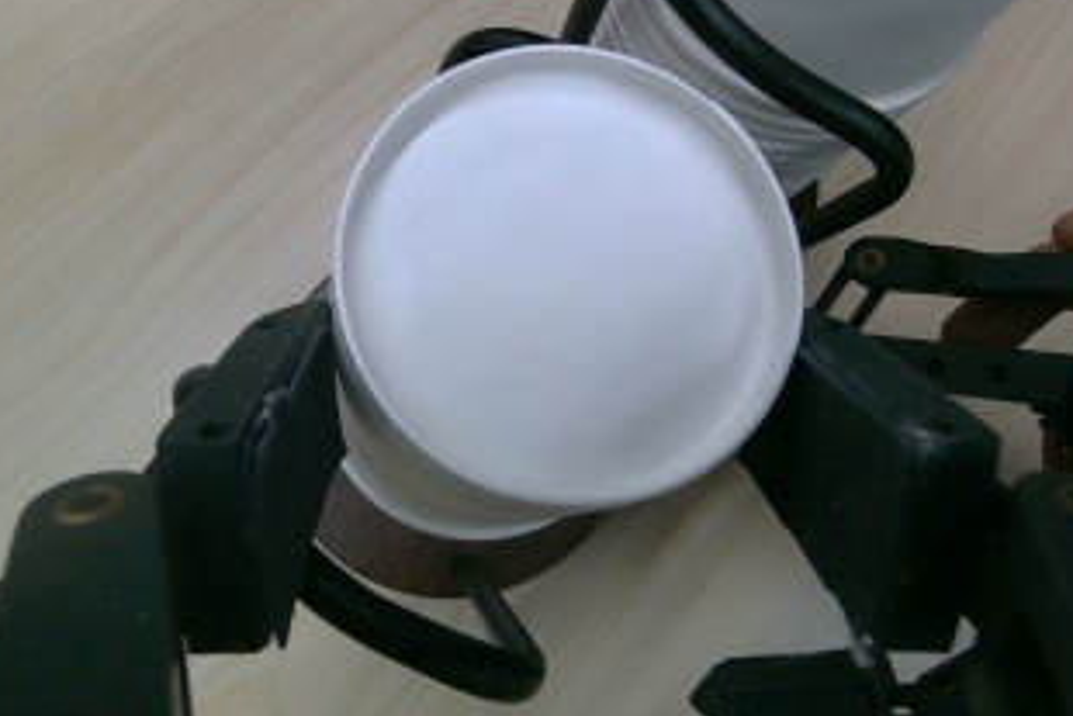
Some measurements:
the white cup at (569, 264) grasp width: 5.3 cm
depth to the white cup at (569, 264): 8.7 cm
